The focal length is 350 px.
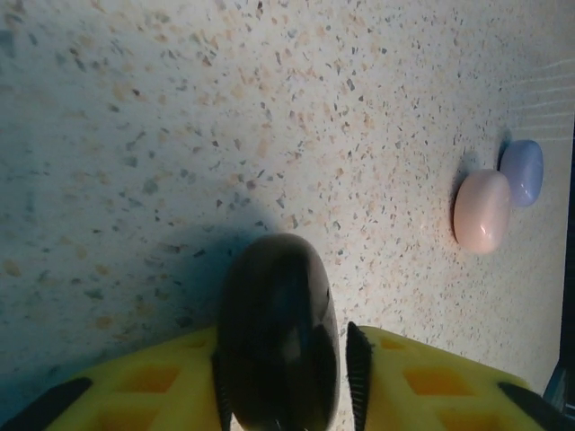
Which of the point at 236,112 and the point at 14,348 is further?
the point at 236,112

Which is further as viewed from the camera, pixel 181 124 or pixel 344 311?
pixel 344 311

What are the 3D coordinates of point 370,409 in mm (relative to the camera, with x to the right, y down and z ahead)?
(17, 40, 71)

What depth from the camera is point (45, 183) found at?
0.218 ft

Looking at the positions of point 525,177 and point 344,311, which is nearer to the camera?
point 344,311

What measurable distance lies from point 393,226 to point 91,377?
12.7 centimetres

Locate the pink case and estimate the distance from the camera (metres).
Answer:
(482, 212), 0.186 metres

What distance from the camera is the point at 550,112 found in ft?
1.168

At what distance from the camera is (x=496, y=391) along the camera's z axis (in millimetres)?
58

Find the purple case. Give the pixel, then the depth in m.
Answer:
(524,172), 0.239 m

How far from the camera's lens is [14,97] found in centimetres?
6.2

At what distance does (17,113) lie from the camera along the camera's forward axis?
63 mm

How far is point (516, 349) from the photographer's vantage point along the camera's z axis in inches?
12.87

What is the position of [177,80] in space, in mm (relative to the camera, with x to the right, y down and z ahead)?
(-26, -32, 83)

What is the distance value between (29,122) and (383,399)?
0.269ft

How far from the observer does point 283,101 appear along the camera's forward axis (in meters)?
0.107

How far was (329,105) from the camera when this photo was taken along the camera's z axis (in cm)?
12.1

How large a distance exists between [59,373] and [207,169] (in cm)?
5.5

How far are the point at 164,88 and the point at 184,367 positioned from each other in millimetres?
61
